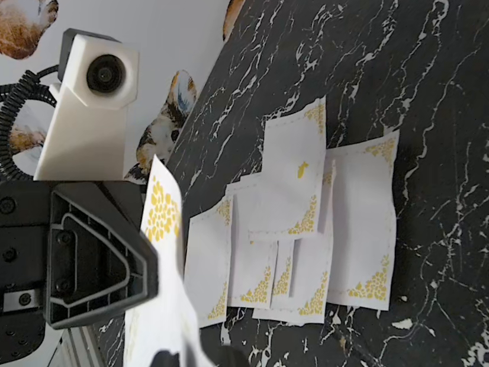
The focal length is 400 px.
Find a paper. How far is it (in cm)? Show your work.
Position in the image: (362, 185)
Endpoints: (359, 306), (362, 143)
Apparent size = √((362 − 359)² + (306 − 143)²) = 163 px
Real size ≈ 14.3 cm
Depth = focal length × real size / apparent size = 400 × 14.3 / 163 = 35.1 cm
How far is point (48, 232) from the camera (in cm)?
19.4
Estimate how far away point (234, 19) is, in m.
0.800
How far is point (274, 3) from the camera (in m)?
0.642
